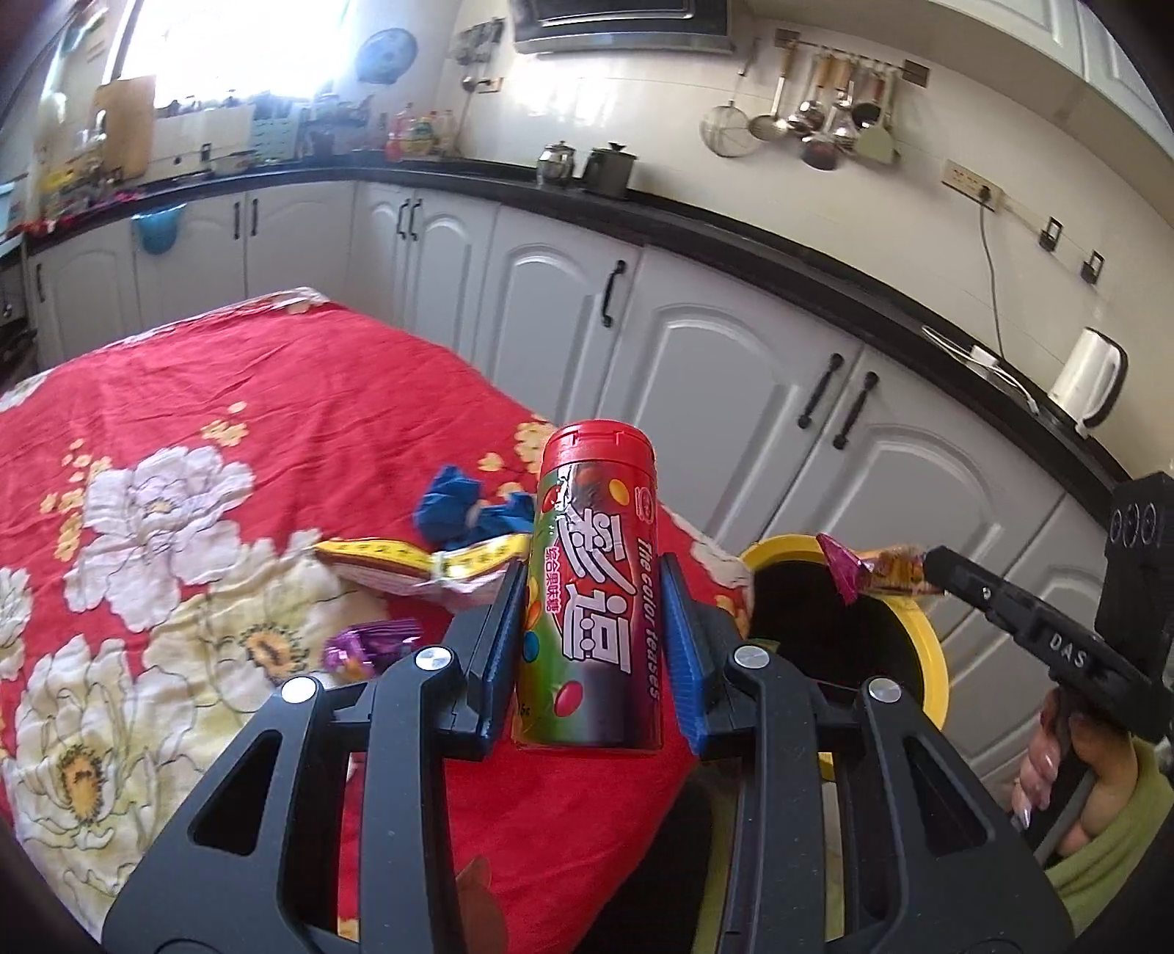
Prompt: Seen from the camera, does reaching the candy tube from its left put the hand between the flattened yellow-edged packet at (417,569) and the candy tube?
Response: yes

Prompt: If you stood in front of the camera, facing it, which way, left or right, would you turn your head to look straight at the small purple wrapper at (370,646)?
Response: right

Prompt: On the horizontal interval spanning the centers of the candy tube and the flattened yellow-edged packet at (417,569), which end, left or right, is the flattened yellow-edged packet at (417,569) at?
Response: left

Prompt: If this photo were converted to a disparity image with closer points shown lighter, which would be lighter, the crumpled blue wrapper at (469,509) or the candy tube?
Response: the candy tube

